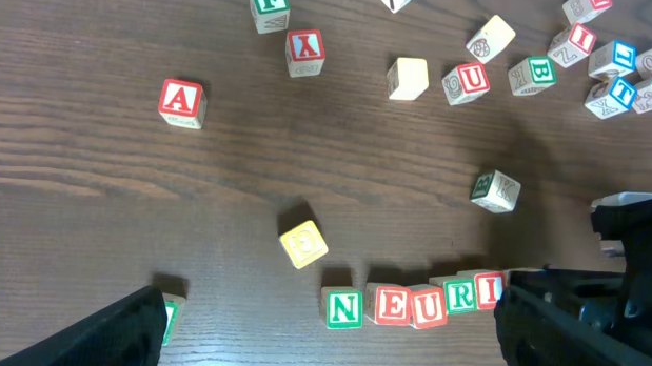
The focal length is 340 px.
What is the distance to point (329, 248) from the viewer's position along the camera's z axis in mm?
311

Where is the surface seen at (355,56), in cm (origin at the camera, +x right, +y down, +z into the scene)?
(3.0, -12.9, 34.7)

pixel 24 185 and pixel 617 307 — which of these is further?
pixel 24 185

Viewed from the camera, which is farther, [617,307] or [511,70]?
[511,70]

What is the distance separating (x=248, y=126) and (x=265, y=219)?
0.284 ft

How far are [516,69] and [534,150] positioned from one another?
0.295ft

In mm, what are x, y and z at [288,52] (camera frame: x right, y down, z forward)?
(-34, -119, 310)

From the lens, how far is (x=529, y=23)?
0.396m

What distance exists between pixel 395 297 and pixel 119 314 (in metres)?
0.241

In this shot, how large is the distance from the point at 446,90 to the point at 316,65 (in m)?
0.141

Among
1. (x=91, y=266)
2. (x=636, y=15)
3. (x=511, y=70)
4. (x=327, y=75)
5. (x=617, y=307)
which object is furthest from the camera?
(x=636, y=15)

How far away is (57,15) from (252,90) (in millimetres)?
179

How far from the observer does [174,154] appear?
29.9 cm

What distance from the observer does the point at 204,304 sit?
28.4cm

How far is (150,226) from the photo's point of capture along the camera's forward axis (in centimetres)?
28.6

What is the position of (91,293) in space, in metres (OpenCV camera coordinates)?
(-0.187, 0.089, 0.270)

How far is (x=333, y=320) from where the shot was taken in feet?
0.892

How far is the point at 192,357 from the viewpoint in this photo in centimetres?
27.6

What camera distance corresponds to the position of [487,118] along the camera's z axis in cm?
36.5

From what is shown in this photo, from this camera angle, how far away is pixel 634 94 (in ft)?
1.211

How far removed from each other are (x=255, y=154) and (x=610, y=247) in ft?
0.909

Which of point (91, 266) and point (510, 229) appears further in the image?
point (510, 229)

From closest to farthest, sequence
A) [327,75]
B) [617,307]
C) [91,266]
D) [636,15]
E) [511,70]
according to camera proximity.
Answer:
1. [617,307]
2. [91,266]
3. [327,75]
4. [511,70]
5. [636,15]
